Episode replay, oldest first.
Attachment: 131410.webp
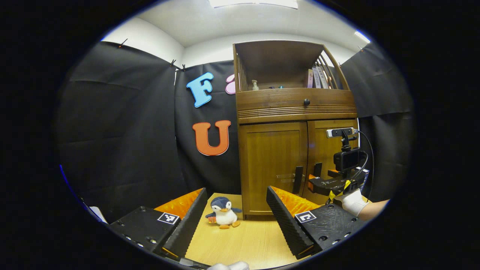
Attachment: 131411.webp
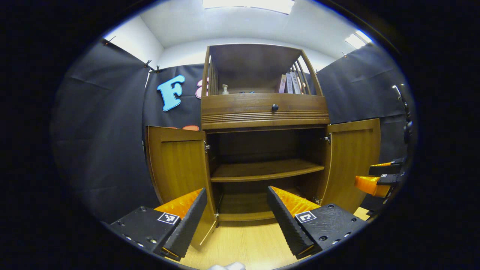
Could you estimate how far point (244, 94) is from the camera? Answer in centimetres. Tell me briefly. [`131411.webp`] Maybe 46.5 cm.
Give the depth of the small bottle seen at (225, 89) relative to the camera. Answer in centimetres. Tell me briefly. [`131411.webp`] Somewhere near 80.0 cm.
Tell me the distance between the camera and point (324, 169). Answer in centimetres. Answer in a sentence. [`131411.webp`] I'd say 45.8 cm.
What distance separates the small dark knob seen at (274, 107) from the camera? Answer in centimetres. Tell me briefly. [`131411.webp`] Close to 44.0 cm.
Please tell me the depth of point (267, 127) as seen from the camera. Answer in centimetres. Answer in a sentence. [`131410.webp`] I'd estimate 47.1 cm.
